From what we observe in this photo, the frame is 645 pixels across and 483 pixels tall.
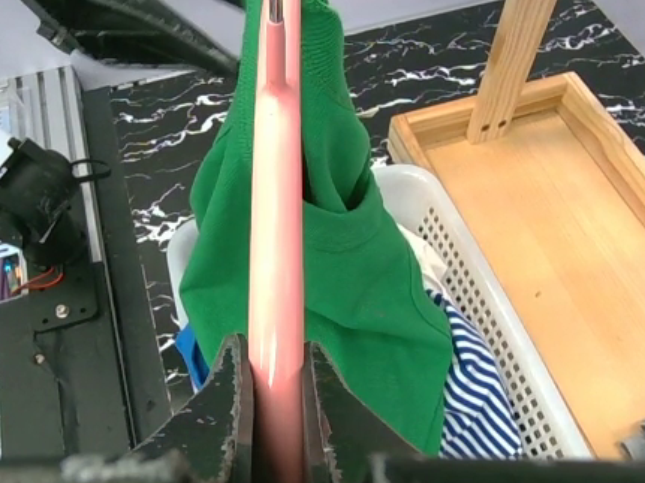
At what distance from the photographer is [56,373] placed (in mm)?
563

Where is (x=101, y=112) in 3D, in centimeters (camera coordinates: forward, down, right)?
(76.9, -17.0, -29.3)

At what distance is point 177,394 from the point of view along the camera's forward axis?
0.556 m

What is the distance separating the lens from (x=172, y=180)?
2.306 ft

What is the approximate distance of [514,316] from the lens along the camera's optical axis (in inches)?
19.26

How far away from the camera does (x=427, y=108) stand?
69.3cm

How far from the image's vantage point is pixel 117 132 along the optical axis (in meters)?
0.748

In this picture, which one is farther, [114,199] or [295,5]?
[114,199]

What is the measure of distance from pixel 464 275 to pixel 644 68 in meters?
0.481

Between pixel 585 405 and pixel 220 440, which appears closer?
pixel 220 440

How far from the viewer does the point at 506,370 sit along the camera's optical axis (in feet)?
1.608

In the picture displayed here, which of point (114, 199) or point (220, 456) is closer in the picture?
point (220, 456)

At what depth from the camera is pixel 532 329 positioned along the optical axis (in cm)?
58.9

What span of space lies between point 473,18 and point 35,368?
0.735m

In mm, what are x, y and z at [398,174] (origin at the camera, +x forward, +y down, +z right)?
(574, -64, 73)

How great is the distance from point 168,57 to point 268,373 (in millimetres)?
182

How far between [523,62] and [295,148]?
561mm
